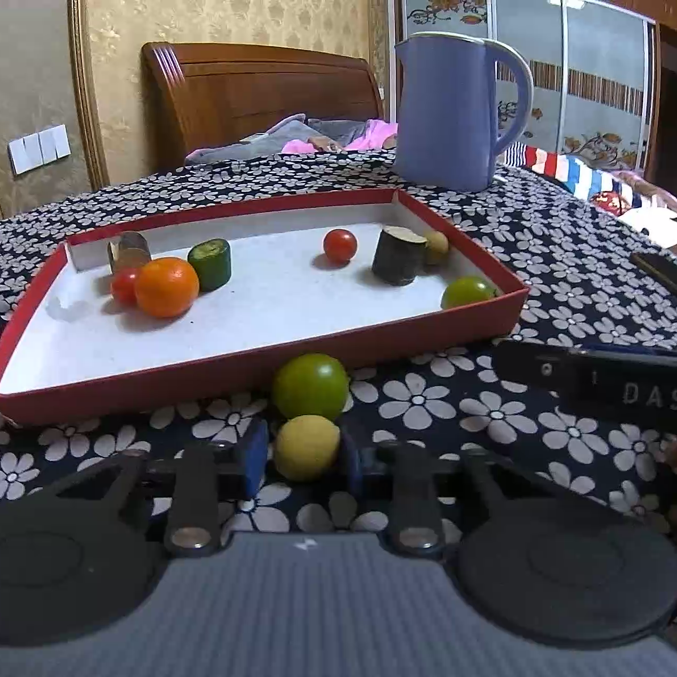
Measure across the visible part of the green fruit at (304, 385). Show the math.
Actual size ≈ 3.3 cm
Opposite edges: (272, 385), (347, 387)
Size in the image = √((347 − 272)² + (387 − 385)²) = 75 px
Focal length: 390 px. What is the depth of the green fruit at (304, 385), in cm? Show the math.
Distance = focal length × actual size / size in the image = 390 × 3.3 / 75 = 17.2 cm
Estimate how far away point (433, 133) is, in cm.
46.7
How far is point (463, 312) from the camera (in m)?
0.198
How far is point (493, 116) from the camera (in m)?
0.448
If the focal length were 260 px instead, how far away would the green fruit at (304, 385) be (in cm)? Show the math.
Distance = focal length × actual size / size in the image = 260 × 3.3 / 75 = 11.4 cm
